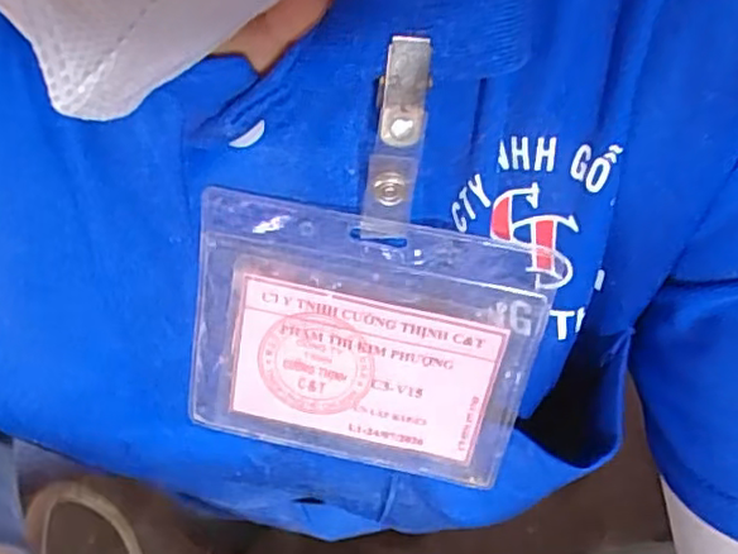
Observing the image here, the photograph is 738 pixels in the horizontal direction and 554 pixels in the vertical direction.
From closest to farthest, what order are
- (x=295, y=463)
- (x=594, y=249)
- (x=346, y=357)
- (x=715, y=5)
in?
(x=715, y=5) → (x=594, y=249) → (x=346, y=357) → (x=295, y=463)

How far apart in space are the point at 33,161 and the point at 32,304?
0.159 feet

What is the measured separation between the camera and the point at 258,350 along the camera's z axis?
0.228m

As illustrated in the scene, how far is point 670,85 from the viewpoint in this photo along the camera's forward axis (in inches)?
7.21

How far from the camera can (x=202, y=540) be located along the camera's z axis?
3.392 feet

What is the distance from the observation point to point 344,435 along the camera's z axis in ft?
0.781

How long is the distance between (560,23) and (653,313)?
0.092m

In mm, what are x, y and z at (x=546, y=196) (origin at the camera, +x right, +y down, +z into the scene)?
(49, -22, 205)

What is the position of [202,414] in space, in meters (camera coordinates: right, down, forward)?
(-0.054, 0.045, 0.241)

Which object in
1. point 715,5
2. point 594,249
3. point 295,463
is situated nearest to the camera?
point 715,5

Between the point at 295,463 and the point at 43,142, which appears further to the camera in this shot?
the point at 295,463

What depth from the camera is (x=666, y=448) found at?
23.1cm

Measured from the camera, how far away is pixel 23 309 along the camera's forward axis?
9.41 inches

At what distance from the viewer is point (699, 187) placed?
18.8 centimetres

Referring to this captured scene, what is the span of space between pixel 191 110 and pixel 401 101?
62 mm

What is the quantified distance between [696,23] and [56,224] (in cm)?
18.7

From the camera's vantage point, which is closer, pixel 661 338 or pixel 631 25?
pixel 631 25

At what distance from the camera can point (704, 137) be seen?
18.3cm

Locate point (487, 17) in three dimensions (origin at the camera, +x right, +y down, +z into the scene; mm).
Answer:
(28, -62, 175)

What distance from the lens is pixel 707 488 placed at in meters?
0.217

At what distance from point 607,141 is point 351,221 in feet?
0.231

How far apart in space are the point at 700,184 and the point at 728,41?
0.114 ft

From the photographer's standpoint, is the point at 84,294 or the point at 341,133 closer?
the point at 341,133
